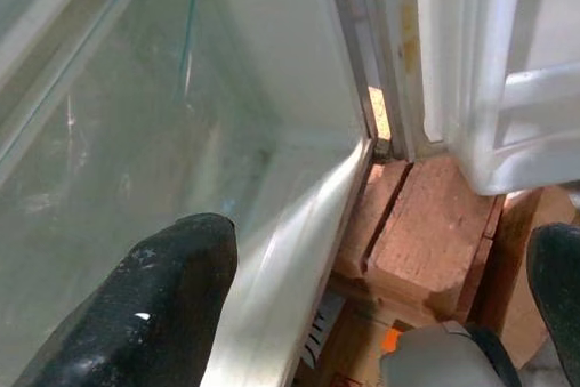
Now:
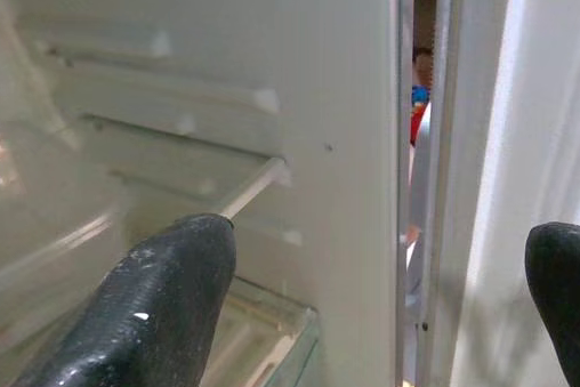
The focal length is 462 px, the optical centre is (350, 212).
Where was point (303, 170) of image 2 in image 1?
out of view
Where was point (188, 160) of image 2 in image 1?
out of view
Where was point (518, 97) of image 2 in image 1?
out of view
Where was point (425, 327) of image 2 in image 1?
out of view
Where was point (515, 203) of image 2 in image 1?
out of view
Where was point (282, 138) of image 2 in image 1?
out of view
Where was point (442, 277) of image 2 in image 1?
out of view
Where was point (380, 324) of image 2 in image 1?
out of view
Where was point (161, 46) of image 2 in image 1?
out of view
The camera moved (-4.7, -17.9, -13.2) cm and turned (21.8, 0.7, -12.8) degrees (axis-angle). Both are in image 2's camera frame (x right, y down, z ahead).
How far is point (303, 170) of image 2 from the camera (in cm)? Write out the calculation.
Same point in image 1: out of view, so can't triangulate
Depth by eye: about 34.7 cm
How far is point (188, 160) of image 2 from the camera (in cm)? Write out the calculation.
Same point in image 1: out of view, so can't triangulate
Depth by eye: about 39.9 cm
